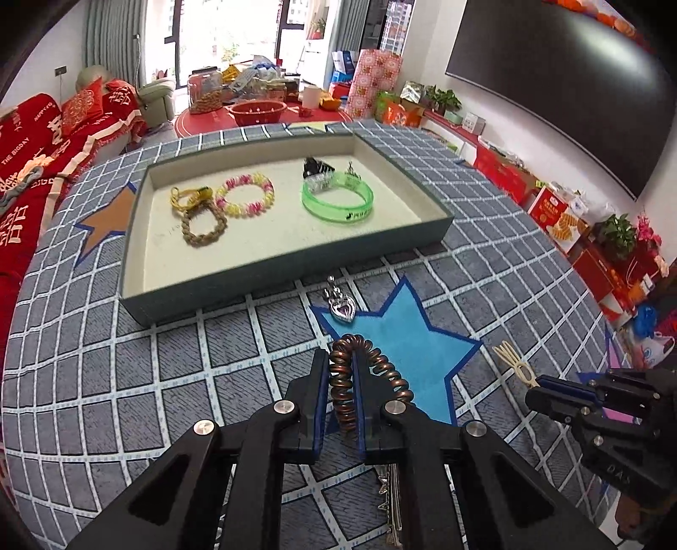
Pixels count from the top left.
<question>In the actual world, the point at <297, 133> is how far from the point at <158, 425>?</question>
<answer>~459 mm</answer>
<question>In the actual world, the point at <236, 211> is how far from the point at <555, 267>?</question>
<answer>~414 mm</answer>
<question>In the actual world, the point at <476, 266> is how far from the point at <485, 257>?</question>
<answer>~26 mm</answer>
<question>Depth check: is the point at <275, 375> in front of the point at <555, 267> from the camera's point of view?</question>
<answer>Yes</answer>
